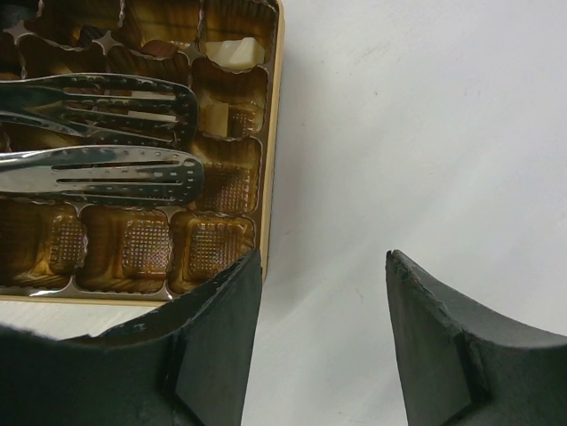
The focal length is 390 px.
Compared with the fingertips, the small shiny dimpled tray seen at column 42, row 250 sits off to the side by 163 millimeters left.
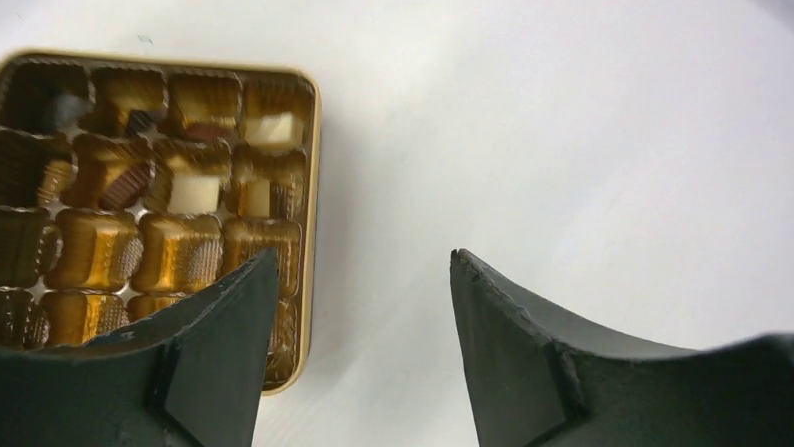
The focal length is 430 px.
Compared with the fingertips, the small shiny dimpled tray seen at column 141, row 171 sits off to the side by 130 millimeters left.
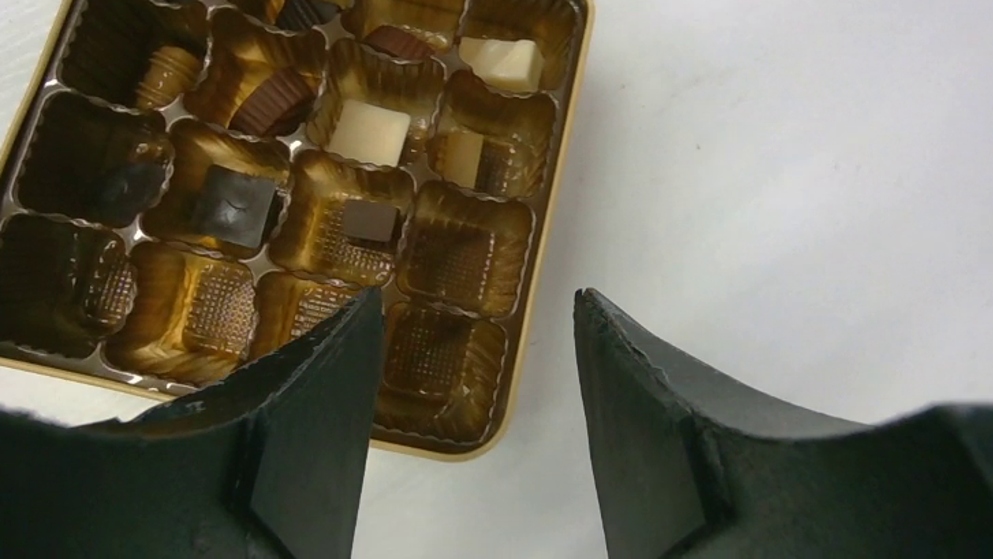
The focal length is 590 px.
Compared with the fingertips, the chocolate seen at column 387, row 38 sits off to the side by 37 millimeters left.
